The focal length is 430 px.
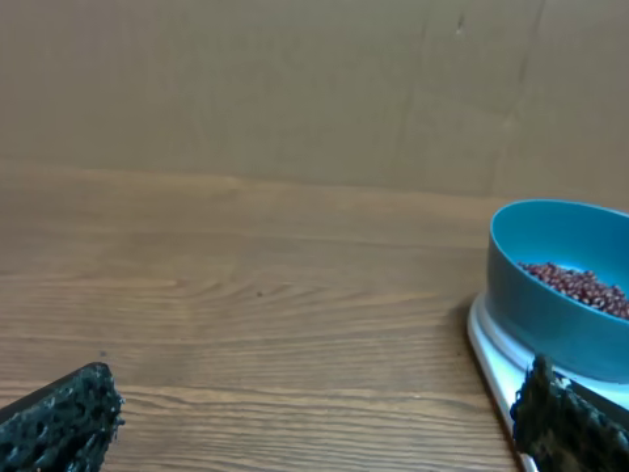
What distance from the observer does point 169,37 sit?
0.531 metres

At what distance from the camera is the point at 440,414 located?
291 millimetres

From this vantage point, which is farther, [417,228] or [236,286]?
[417,228]

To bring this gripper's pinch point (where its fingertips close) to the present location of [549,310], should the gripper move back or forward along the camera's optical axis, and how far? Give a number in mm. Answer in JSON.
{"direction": "forward", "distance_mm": 163}

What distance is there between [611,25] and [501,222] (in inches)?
15.44

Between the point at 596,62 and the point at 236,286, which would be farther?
the point at 596,62

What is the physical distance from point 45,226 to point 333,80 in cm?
38.1

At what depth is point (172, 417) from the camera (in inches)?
10.81

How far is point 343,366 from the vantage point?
1.060 ft

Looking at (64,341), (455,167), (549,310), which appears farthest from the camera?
(455,167)

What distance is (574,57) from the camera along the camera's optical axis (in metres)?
0.547

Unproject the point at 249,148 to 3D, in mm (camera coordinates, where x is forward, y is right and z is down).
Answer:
(601, -91, -122)

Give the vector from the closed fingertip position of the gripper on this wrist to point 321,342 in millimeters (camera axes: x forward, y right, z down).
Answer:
(247, 4, 52)

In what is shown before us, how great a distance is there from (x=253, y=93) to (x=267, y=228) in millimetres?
195

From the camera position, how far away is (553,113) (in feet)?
1.907

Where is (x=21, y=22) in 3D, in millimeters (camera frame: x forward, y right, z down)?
(522, -354, -258)

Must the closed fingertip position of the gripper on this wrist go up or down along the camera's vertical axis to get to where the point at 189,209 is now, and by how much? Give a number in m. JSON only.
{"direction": "up", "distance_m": 0.067}

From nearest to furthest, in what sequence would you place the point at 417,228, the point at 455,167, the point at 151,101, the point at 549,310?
the point at 549,310 → the point at 417,228 → the point at 151,101 → the point at 455,167

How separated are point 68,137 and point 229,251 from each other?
0.324 m

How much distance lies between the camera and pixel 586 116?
22.98 inches

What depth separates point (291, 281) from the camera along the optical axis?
411 mm

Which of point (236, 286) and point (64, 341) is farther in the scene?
point (236, 286)

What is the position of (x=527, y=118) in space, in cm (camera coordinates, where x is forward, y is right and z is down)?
(58.5, 29.8, -16.4)

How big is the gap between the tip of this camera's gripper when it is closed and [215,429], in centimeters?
20.6

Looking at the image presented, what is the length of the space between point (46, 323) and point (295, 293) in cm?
20.2

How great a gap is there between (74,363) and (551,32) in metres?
0.632

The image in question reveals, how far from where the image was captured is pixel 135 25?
1.721 feet
